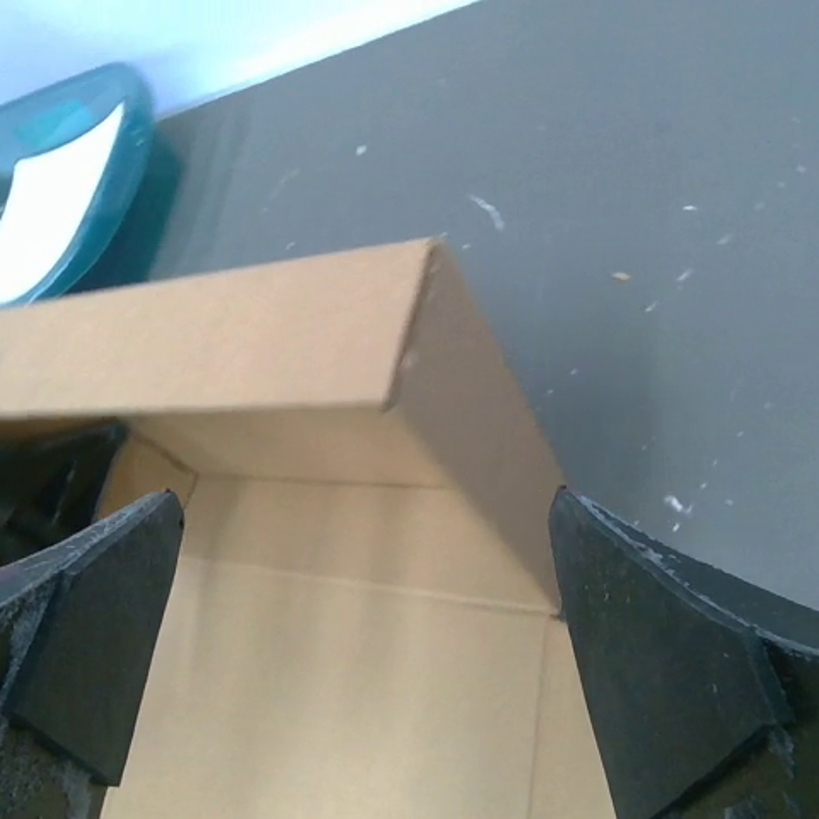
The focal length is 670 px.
**Question:** Report the distance the box at (365, 652) lies ahead of the fingertips along the gripper's heading. Answer in centimeters.
**Answer:** about 5.1 centimeters

